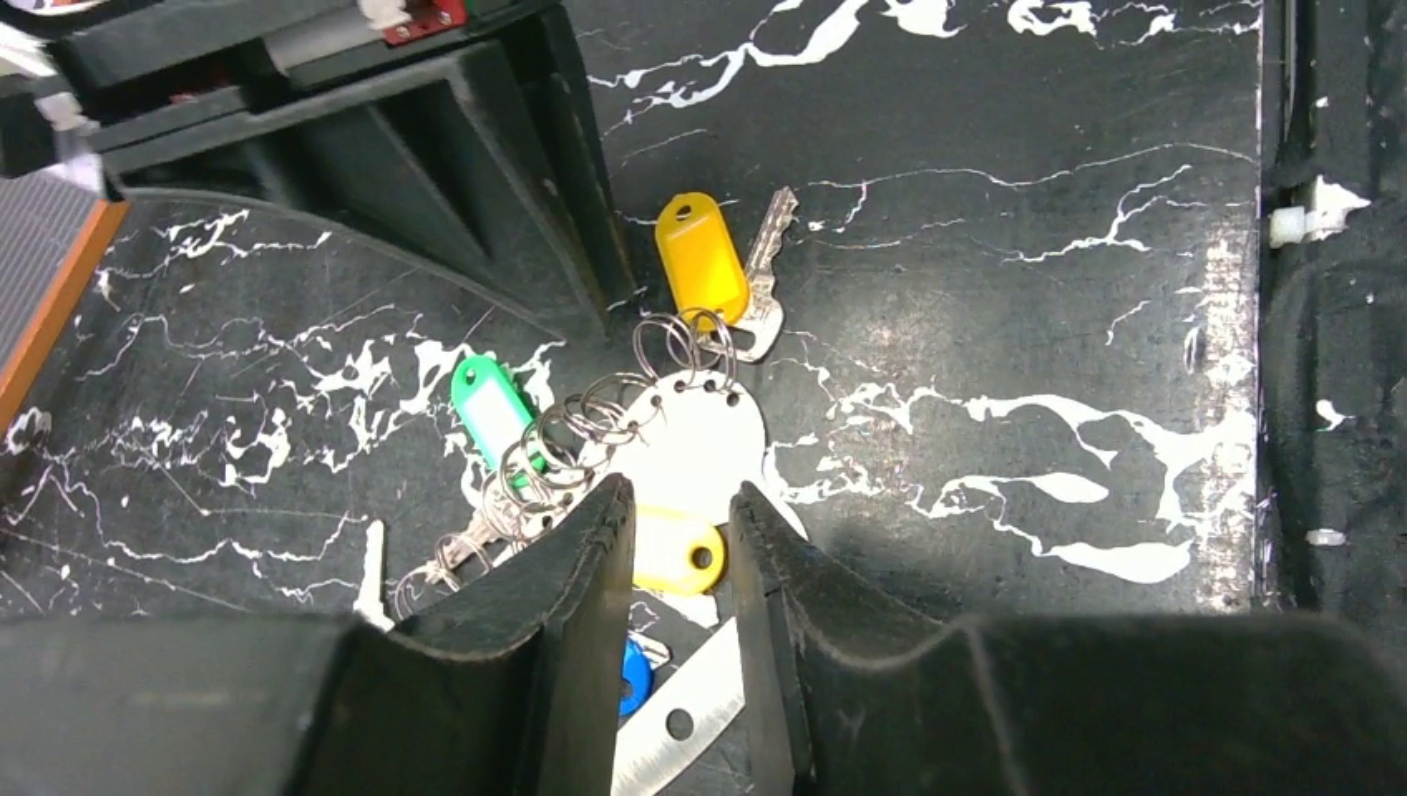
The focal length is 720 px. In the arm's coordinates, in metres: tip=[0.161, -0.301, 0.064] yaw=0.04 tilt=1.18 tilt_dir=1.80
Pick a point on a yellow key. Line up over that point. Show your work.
Yellow key: pixel (691, 236)
Spot straight below the gripper: (759, 515)
Error right in the picture: about -0.017 m
Error up in the picture: about 0.083 m
Picture right, in the arm's axes = (cos(yaw), sin(yaw)) = (cos(0.04), sin(0.04)) = (0.999, 0.040)
Picture up, in the arm's axes = (-sin(yaw), cos(yaw)) = (-0.040, 0.999)
Move = error right * picture right + error up * picture up = -0.017 * (0.999, 0.040) + 0.083 * (-0.040, 0.999) = (-0.020, 0.082) m
Goal = tip + move = (0.161, -0.301) + (-0.020, 0.082) = (0.141, -0.219) m
Distance to move = sqrt((-0.020)^2 + 0.082^2) = 0.084 m
Lined up to begin with (within 0.02 m)? 0.084 >= 0.02, so no
